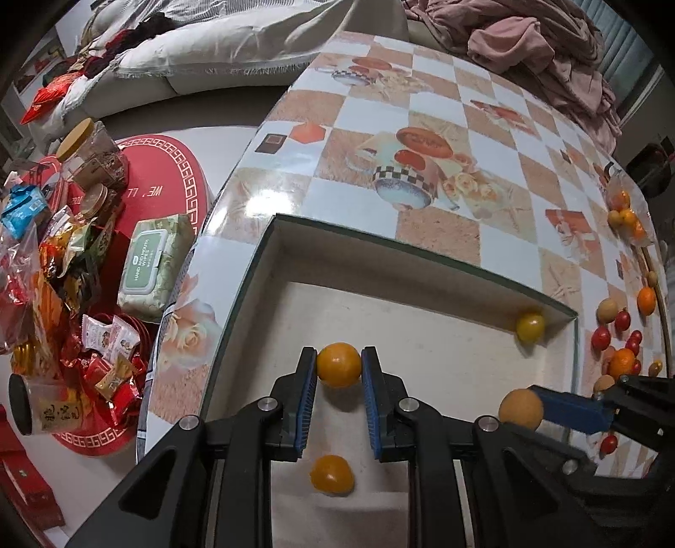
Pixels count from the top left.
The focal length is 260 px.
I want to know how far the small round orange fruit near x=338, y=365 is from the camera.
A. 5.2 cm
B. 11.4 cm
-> B
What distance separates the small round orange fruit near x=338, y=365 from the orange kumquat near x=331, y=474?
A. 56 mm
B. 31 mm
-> A
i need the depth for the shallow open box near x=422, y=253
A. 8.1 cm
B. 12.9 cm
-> B
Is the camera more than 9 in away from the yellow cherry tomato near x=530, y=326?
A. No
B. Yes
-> A
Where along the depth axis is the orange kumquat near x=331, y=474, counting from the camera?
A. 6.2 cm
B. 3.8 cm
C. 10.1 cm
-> C
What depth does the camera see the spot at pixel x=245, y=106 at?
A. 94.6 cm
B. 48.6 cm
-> A
